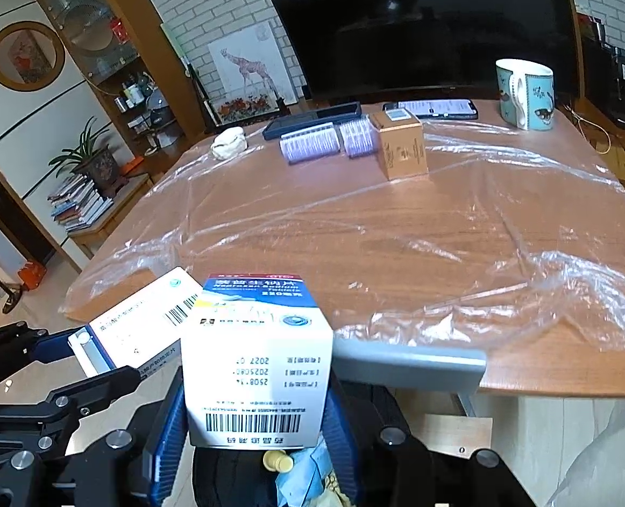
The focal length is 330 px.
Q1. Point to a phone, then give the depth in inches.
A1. (431, 110), 17in

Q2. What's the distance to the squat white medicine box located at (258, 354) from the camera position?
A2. 4in

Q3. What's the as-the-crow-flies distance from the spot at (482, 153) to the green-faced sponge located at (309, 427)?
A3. No green-faced sponge in this image

